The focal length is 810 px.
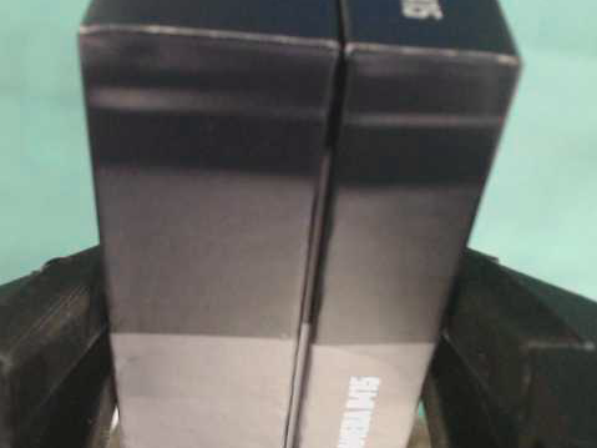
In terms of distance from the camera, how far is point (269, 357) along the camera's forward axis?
0.417 feet

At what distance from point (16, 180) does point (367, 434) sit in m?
0.368

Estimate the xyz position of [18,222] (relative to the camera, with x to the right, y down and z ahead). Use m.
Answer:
(-0.165, -0.001, 0.472)

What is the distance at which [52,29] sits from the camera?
0.411m

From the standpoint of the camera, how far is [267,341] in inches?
4.92

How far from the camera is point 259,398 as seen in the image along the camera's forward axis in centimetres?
13.3

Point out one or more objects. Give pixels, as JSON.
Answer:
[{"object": "black box", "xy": [298, 205]}]

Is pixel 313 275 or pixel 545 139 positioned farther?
pixel 545 139

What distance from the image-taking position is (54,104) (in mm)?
432

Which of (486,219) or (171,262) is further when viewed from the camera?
(486,219)

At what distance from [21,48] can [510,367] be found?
37.6cm

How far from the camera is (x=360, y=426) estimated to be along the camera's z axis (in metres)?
0.137

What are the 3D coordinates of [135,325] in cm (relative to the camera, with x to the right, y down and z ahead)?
(-2.5, 1.5, 12.2)

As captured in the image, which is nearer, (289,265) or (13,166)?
(289,265)

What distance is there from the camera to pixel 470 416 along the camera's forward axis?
12.4cm

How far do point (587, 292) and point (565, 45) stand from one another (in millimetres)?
141

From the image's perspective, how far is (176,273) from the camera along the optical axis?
115mm
